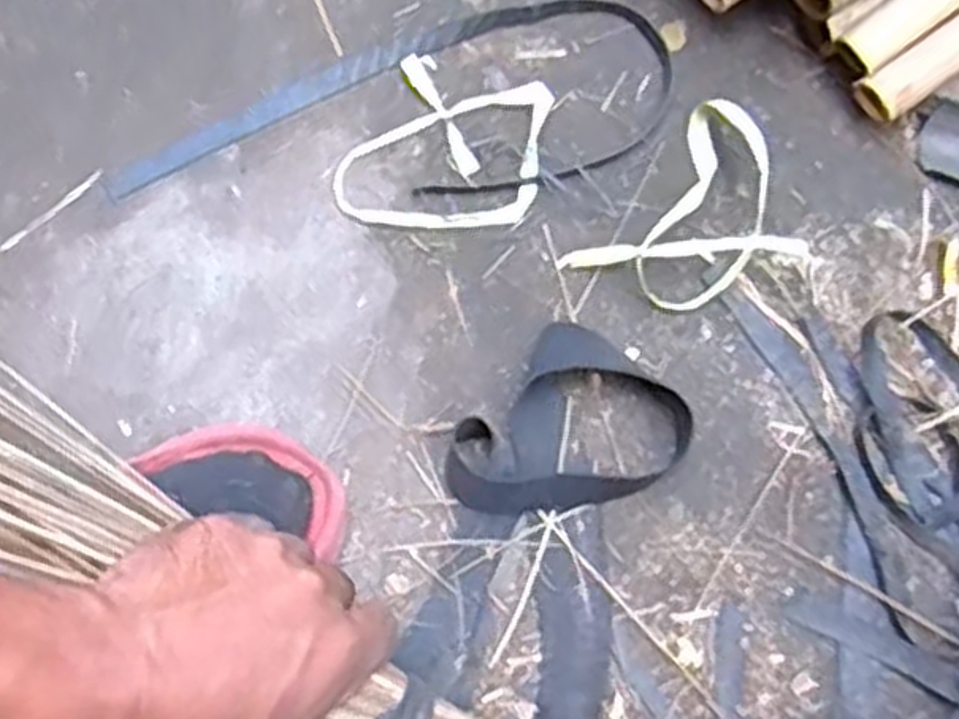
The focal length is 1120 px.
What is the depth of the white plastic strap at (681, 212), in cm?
58.0
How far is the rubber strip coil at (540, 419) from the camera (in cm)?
56.0
